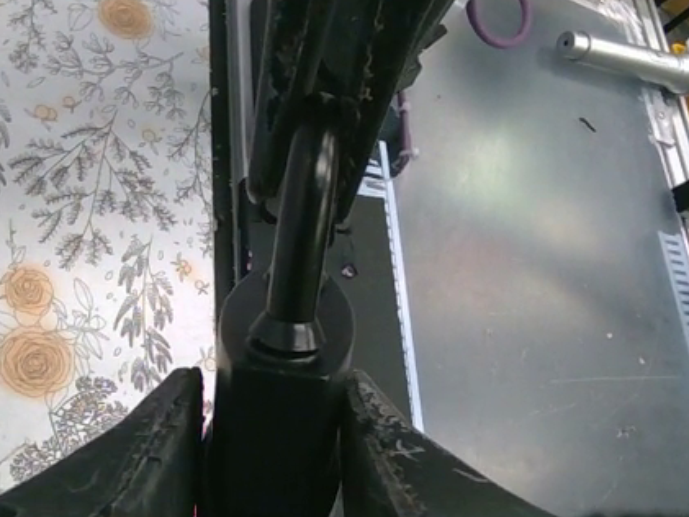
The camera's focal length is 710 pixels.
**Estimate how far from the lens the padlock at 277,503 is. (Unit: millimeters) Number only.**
119

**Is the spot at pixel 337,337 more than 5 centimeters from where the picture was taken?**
yes

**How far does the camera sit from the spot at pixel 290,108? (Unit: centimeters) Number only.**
11.8

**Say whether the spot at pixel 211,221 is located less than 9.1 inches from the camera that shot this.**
no

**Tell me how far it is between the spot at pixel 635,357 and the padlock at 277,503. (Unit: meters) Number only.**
0.602

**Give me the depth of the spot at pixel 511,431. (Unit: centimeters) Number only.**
53.7

